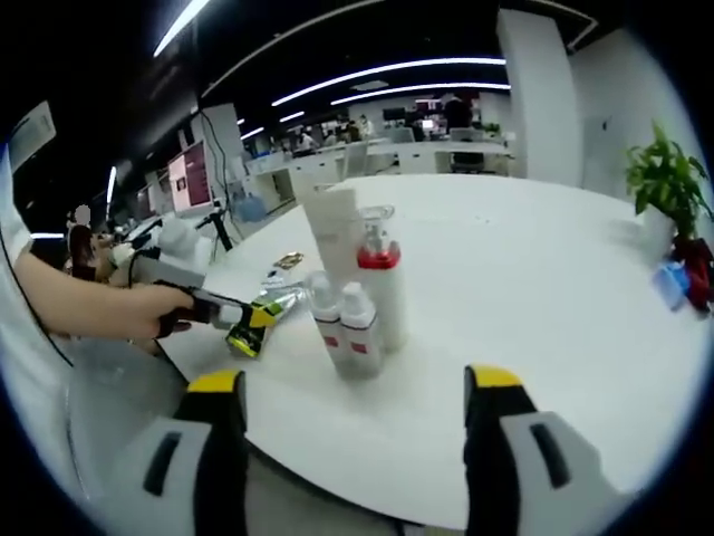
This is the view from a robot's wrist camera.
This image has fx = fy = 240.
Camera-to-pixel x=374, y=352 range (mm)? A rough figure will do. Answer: 223 mm
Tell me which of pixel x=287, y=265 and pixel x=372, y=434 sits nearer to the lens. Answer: pixel x=372, y=434
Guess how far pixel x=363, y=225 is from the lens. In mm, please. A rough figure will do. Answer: 208 mm
